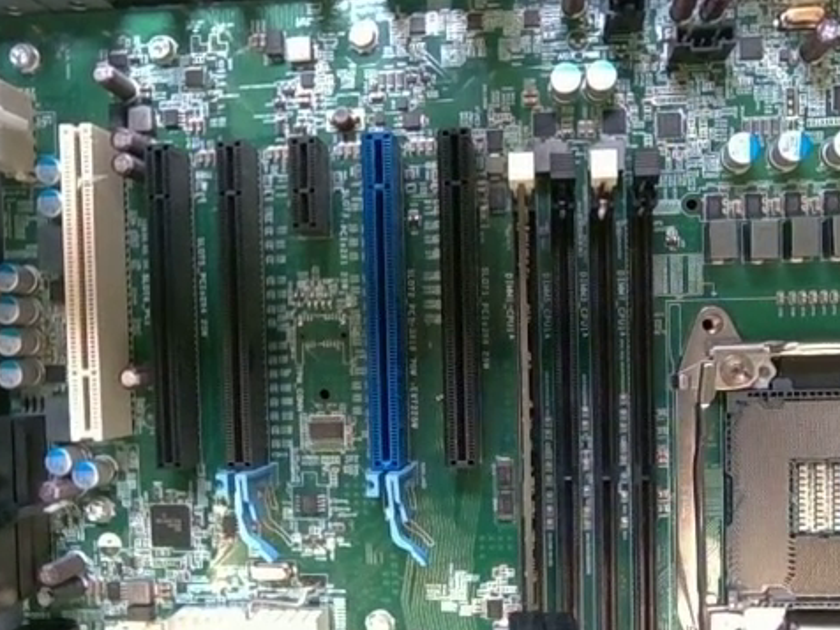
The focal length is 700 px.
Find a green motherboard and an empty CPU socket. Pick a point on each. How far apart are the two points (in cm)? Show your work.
Green motherboard: pixel (329, 295), depth ≈ 19.7 cm
Empty CPU socket: pixel (816, 495), depth ≈ 18.7 cm
Difference across the image ≈ 14.5 cm
Depth difference = 19.7 - 18.7 = 1.0 cm
Straight-line distance = sqrt(difference across the image^2 + depth difference^2) = sqrt(14.5^2 + 1.0^2) = 14.5 cm
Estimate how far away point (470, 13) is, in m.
0.19
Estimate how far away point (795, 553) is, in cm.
18.7
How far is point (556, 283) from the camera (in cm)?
18.9
